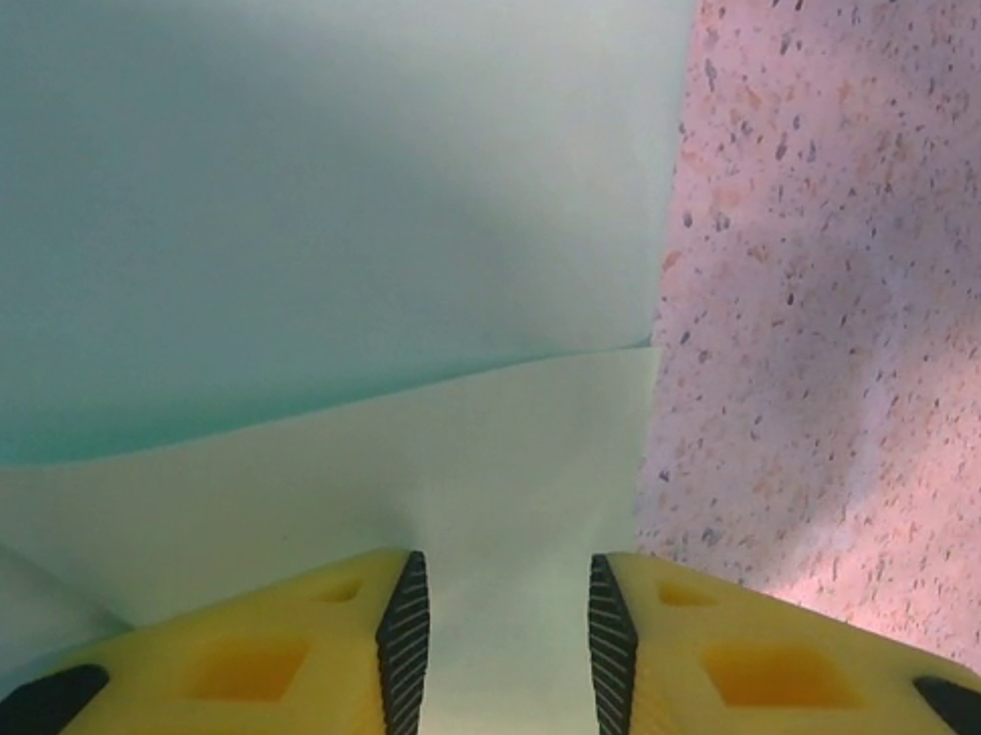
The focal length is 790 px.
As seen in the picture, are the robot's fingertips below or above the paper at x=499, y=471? Below.
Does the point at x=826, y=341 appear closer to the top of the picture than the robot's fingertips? Yes.
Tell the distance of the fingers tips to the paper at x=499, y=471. ~15mm.
